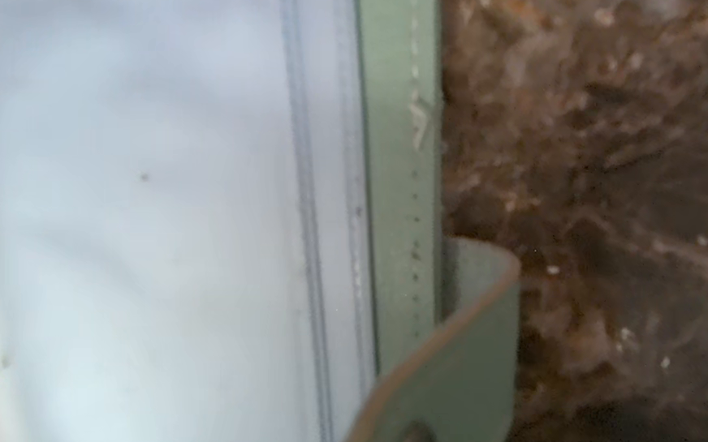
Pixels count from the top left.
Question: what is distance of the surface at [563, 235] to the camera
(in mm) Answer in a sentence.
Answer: That's 82 mm.

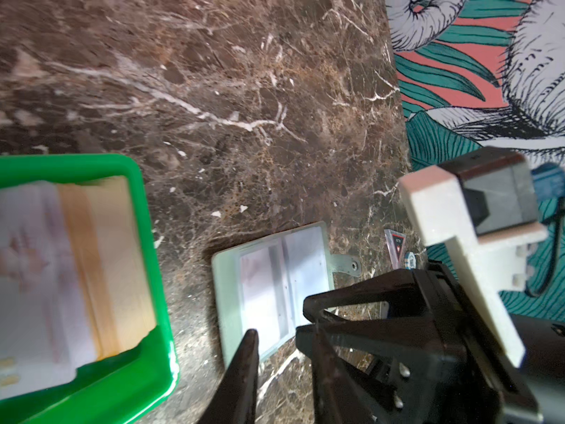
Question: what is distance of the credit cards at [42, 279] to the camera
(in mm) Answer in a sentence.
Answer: That's 110 mm.

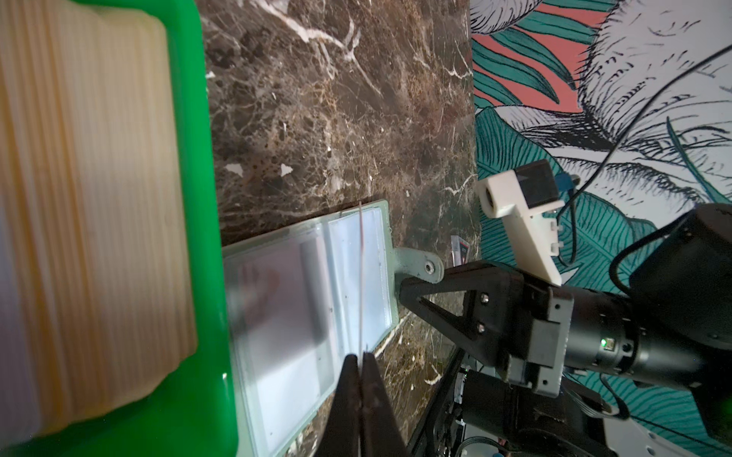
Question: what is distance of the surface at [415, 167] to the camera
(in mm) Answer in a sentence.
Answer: That's 277 mm.

